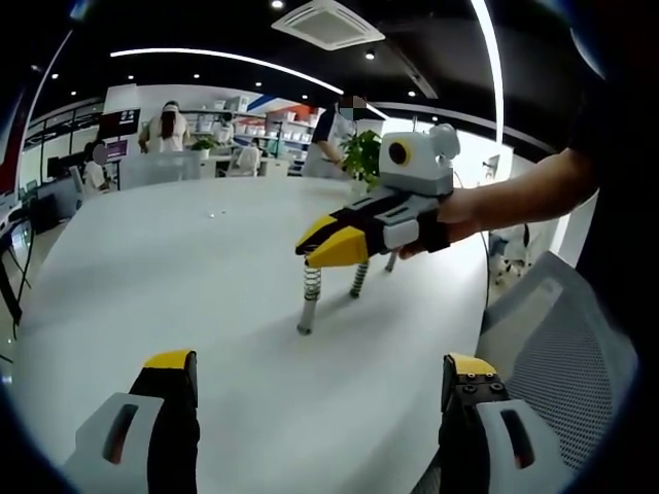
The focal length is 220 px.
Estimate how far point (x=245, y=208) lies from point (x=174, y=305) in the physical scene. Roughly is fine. 42 centimetres
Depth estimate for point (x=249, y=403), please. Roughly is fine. 13 centimetres
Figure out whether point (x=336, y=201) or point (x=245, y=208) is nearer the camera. point (x=245, y=208)
